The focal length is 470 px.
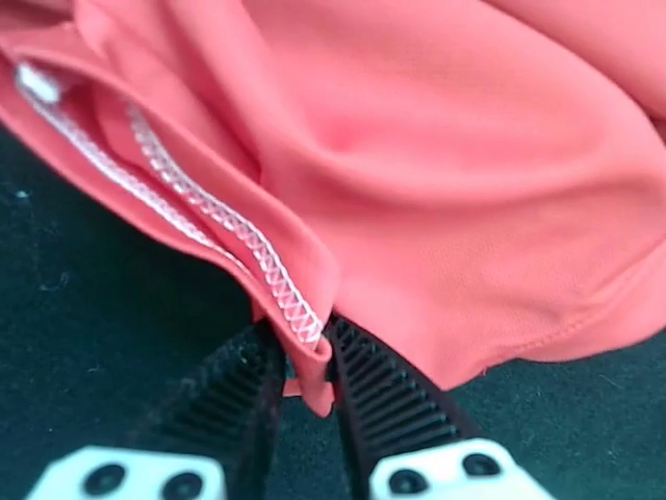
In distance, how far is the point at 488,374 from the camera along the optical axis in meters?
0.182

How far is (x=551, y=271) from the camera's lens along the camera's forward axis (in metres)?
0.153

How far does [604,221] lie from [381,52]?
8.8 centimetres

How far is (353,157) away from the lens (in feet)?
0.456

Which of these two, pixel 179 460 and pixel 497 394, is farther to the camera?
pixel 497 394

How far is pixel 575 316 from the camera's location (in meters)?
0.155

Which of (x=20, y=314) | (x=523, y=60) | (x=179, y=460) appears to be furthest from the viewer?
(x=20, y=314)

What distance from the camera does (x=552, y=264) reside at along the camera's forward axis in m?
0.153

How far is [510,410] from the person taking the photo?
18.7 cm

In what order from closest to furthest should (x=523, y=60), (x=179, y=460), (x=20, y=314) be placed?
(x=179, y=460) < (x=523, y=60) < (x=20, y=314)

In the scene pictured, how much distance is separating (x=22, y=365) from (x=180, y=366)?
6.0 cm

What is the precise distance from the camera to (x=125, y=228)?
16.6 centimetres

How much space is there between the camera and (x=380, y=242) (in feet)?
0.493

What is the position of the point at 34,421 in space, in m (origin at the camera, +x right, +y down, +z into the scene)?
(-0.117, 0.071, 0.189)

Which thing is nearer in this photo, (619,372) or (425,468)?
(425,468)

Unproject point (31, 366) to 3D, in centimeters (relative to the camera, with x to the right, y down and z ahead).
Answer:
(-11.3, 4.7, 18.1)

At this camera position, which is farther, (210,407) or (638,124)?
(638,124)

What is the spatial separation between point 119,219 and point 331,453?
0.403 ft

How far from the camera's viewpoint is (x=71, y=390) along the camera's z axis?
0.605 feet

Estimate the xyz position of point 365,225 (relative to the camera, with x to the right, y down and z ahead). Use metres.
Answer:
(0.012, -0.006, 0.148)

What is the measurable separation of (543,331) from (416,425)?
3.53 inches

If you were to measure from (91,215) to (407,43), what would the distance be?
0.388 ft
